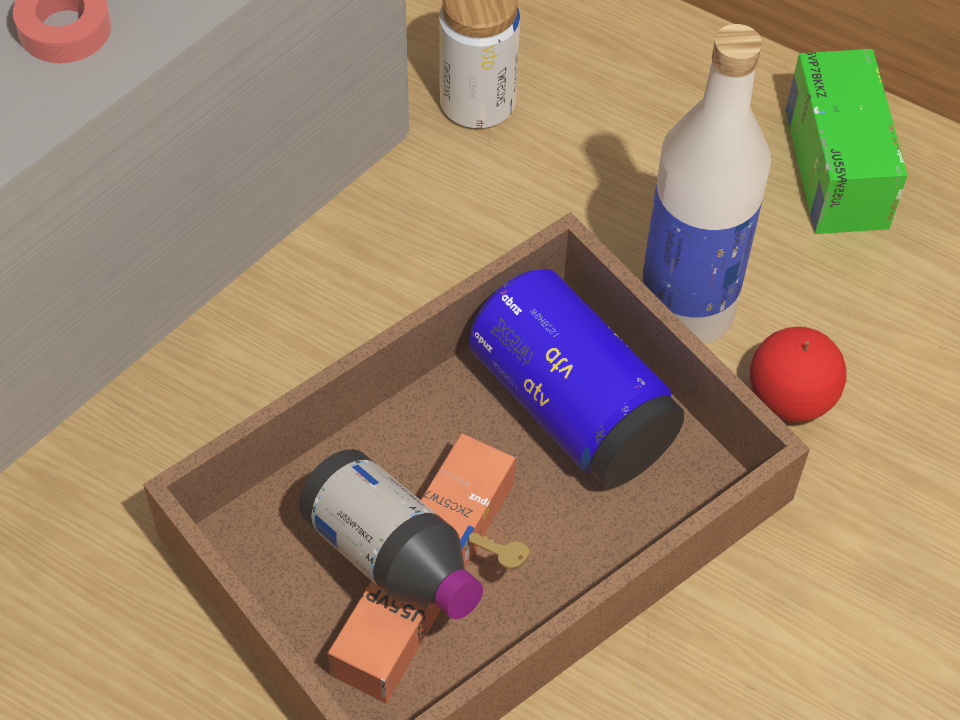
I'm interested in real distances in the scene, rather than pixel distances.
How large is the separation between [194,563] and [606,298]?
0.369 meters

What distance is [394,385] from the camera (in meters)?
1.368

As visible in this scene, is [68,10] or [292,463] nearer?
[68,10]

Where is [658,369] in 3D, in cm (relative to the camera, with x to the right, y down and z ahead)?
(13.4, 0.7, 137.7)

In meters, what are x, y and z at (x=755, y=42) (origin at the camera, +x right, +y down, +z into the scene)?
(0.176, -0.203, 1.174)

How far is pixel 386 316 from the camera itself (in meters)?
1.419

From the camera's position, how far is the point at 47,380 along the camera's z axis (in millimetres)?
1315

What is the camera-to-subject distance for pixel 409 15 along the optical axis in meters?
1.587

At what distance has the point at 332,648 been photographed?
1224mm

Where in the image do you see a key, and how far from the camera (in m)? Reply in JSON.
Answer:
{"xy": [504, 551], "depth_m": 1.250}

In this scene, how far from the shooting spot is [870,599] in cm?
129.6

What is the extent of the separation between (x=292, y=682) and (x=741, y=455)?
1.225 ft

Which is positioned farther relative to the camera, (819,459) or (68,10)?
(819,459)

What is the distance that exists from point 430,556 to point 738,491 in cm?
22.1

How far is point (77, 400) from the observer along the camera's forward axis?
136.3cm

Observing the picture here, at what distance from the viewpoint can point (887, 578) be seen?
4.281 ft

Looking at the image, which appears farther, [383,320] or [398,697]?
[383,320]

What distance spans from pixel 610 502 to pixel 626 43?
1.468 ft
